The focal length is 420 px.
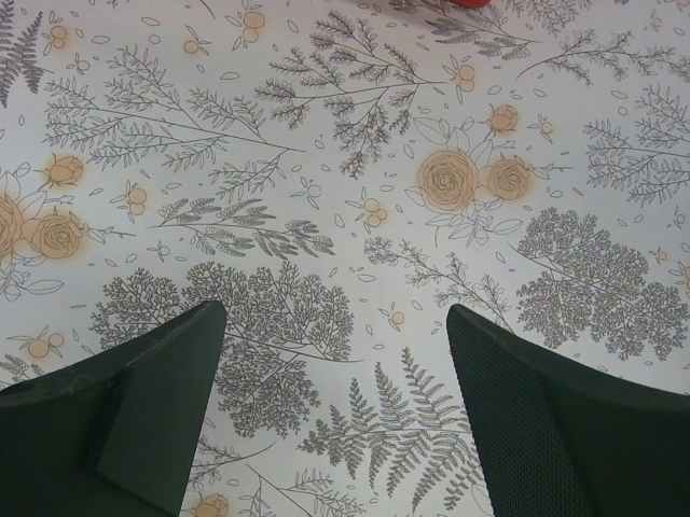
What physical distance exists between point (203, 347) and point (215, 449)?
0.501ft

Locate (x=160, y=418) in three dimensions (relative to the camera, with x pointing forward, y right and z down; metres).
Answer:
(0.100, -0.042, 0.037)

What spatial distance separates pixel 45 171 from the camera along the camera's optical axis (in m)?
0.249

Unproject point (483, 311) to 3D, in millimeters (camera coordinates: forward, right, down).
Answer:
(268, 93, 31)

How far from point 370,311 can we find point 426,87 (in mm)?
147

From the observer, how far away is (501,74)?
273 millimetres

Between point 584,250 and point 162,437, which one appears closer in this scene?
point 162,437

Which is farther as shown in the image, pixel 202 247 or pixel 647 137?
pixel 647 137

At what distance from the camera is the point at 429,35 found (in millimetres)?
270

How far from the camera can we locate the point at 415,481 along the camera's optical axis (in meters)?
0.261

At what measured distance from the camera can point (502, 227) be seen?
0.270 m

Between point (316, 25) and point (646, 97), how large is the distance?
22.5cm

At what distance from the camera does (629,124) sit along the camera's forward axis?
279 millimetres

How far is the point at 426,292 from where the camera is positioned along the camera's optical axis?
265mm

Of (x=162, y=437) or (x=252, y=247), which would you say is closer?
(x=162, y=437)

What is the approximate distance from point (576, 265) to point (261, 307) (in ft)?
0.669

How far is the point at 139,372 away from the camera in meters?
0.090
